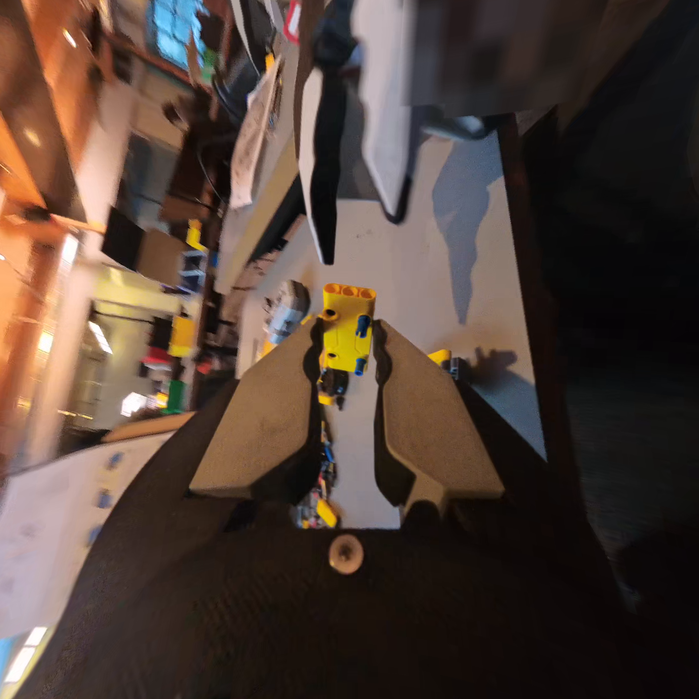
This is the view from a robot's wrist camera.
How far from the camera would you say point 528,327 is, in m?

0.167

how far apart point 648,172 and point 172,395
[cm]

219.3

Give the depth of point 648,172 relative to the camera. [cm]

20.6

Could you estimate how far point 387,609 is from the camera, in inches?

1.7

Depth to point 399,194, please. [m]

0.108

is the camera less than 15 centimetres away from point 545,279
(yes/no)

no

